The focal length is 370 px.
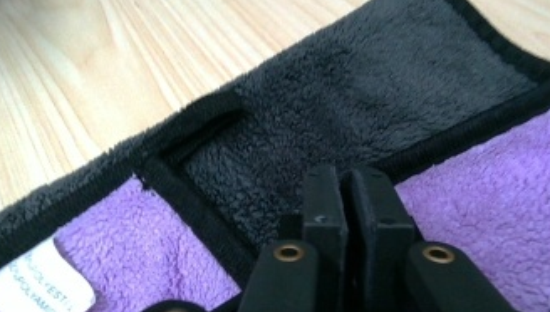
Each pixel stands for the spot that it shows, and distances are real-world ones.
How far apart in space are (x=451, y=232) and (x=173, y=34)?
165mm

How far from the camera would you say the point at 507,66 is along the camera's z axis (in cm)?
13.5

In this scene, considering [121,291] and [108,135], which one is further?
[108,135]

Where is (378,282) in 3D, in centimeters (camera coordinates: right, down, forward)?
(2.1, 2.5, 7.0)

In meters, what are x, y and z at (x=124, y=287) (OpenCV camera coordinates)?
(-0.042, 0.037, 0.105)

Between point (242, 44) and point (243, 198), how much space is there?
0.09 metres

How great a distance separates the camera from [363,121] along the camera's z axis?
13.3cm

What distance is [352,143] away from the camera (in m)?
0.13

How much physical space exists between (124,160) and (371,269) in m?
0.09

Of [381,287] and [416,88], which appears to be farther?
[416,88]

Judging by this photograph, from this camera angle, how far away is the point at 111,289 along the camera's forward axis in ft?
0.35

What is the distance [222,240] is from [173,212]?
0.060 feet

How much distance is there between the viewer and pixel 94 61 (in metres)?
0.19

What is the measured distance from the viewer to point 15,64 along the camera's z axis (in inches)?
7.80

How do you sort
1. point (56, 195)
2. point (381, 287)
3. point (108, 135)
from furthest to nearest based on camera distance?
point (108, 135) → point (56, 195) → point (381, 287)

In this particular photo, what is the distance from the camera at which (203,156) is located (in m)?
0.13

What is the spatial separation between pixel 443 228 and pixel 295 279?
0.05 meters

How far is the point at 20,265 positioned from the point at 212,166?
6.2 cm

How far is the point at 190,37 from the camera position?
0.19 metres

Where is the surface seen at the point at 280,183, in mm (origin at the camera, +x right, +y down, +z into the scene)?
(2, 9, 123)

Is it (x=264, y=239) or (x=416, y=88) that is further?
(x=416, y=88)

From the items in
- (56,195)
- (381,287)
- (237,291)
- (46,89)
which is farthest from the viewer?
(46,89)

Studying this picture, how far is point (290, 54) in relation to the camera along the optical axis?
146mm
